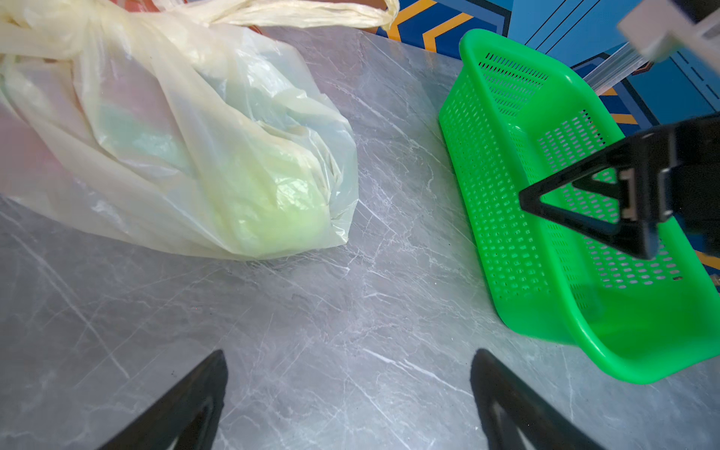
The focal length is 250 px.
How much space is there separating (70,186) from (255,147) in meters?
0.09

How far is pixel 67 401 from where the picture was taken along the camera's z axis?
0.15 meters

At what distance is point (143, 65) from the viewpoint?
0.12m

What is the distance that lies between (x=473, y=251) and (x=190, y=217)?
0.968ft

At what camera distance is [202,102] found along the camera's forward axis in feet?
0.42

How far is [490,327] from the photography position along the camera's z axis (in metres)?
0.28

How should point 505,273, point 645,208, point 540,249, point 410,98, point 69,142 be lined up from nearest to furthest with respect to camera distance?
1. point 69,142
2. point 645,208
3. point 540,249
4. point 505,273
5. point 410,98

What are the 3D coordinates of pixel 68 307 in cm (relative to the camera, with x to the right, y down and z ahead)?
(-18.4, 5.3, 16.4)

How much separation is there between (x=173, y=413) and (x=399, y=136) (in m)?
0.33

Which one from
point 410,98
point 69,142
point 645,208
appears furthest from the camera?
point 410,98

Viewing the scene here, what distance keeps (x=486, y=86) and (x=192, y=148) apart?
0.956 ft

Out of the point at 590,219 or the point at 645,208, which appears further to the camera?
the point at 590,219

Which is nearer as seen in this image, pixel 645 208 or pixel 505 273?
pixel 645 208

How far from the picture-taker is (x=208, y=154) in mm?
130

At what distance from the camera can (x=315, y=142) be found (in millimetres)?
161

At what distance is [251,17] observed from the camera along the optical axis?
0.16 meters

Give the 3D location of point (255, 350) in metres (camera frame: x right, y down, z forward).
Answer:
(-0.073, 0.092, 0.192)

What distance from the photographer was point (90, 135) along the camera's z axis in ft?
0.39

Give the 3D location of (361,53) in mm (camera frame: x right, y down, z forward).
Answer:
(15, -236, 381)

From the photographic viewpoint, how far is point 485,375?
8.4 centimetres

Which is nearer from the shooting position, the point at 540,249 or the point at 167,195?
the point at 167,195

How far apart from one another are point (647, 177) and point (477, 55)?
0.26m

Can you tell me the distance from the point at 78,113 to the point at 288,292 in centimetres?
16.1
